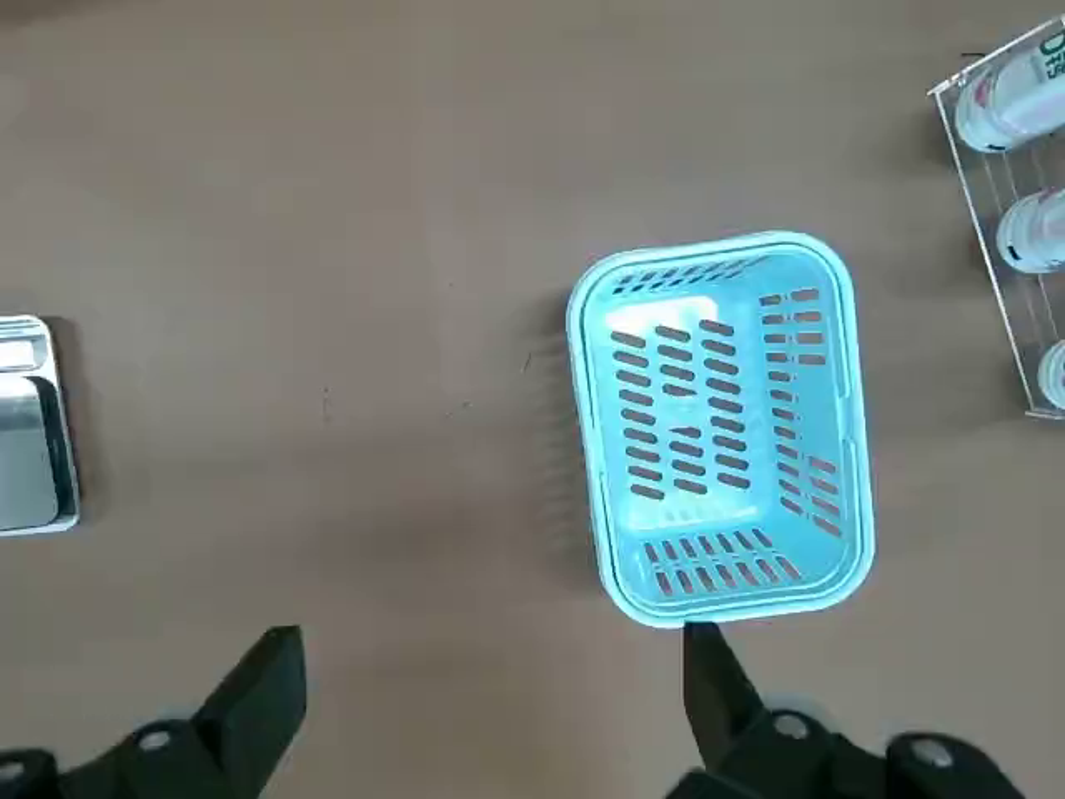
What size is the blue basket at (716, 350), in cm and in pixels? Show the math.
True size ≈ 26.6 cm
Edges: (701, 244), (749, 616)
Size in pixels = √((749 - 701)² + (616 - 244)²) = 375 px
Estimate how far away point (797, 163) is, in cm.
57.8
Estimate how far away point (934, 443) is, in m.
0.600
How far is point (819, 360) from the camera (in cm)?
48.0
